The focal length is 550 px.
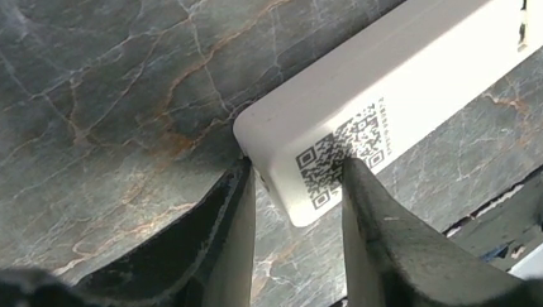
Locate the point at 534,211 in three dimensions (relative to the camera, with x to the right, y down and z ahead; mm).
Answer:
(178, 39, 362)

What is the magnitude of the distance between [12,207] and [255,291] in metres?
0.105

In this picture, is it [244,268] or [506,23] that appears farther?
[506,23]

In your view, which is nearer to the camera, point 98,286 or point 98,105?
point 98,286

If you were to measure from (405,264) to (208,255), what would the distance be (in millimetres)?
29

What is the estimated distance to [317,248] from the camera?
0.699 ft

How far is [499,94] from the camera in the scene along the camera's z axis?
0.225 meters

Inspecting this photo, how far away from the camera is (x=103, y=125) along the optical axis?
0.120m

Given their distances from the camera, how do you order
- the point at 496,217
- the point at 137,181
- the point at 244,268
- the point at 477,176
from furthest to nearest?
1. the point at 496,217
2. the point at 477,176
3. the point at 137,181
4. the point at 244,268

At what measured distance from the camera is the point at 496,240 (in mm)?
349

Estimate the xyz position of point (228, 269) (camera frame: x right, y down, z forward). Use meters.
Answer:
(-0.007, 0.019, 0.091)

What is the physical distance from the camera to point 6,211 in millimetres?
120

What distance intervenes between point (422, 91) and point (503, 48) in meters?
0.034

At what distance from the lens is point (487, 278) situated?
0.232ft

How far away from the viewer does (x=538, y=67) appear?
0.233 m

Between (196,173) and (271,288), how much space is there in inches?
3.22

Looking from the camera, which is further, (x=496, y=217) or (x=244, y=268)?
(x=496, y=217)

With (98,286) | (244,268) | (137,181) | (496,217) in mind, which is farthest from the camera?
(496,217)

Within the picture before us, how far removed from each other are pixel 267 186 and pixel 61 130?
0.168ft

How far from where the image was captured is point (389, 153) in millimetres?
155

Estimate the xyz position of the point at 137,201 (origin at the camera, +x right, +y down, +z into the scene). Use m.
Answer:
(-0.033, 0.012, 0.140)

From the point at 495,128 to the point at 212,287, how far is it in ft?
0.673

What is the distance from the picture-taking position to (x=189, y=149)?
14.0cm
